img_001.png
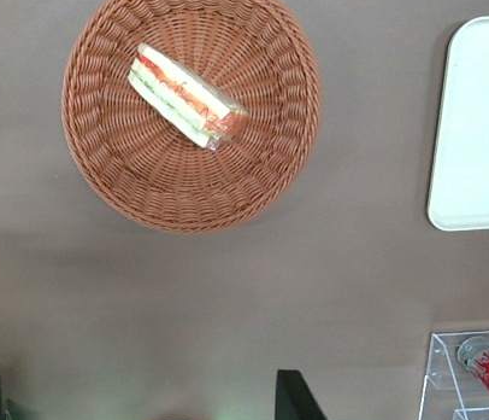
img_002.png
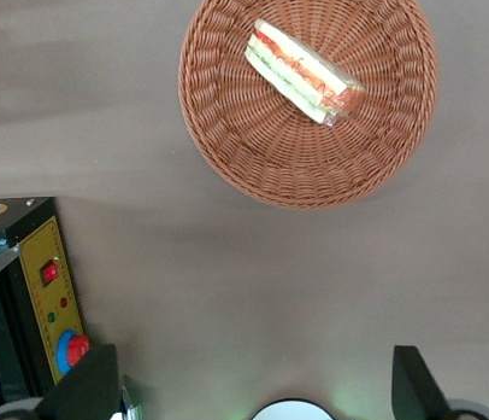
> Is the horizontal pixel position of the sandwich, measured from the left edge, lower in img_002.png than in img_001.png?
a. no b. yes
a
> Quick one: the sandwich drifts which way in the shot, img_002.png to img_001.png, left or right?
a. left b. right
a
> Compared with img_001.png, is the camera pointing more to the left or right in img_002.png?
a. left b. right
a
